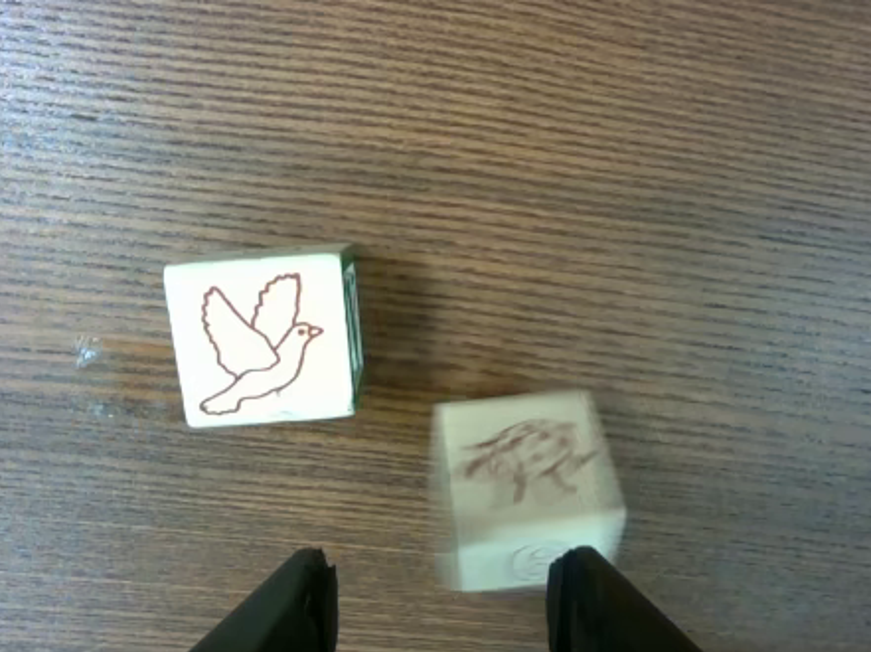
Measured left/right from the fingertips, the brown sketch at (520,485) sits 0.5 inches to the right.
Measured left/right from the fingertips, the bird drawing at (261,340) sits 1.3 inches to the left.
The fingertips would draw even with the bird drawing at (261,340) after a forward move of 1.2 inches.
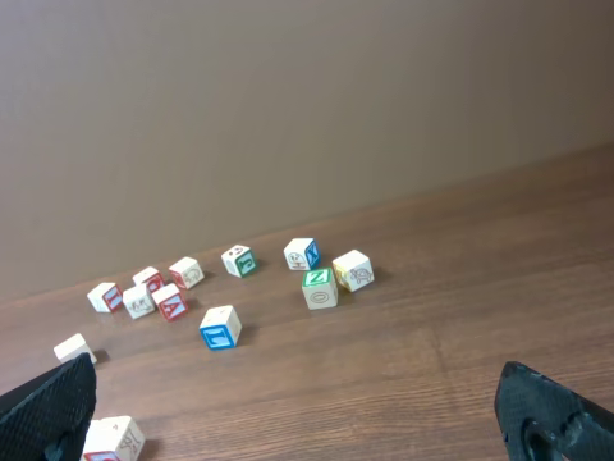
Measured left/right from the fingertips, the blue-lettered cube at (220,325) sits 3.1 inches to the left.
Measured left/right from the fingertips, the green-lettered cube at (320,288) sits 0.9 inches to the right.
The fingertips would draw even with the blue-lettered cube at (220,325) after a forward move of 10.4 inches.
